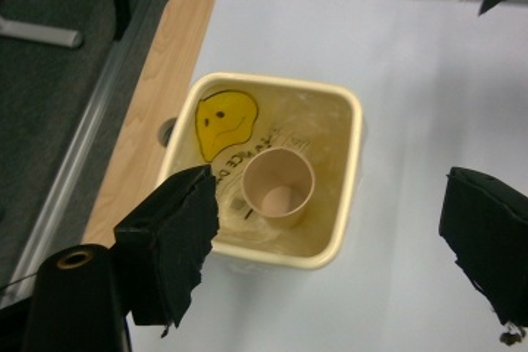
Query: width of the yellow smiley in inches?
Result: 2.6 inches
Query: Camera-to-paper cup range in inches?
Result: 14.4 inches
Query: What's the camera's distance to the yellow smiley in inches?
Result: 12.3 inches
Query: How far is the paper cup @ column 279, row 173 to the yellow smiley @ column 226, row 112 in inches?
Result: 3.7 inches
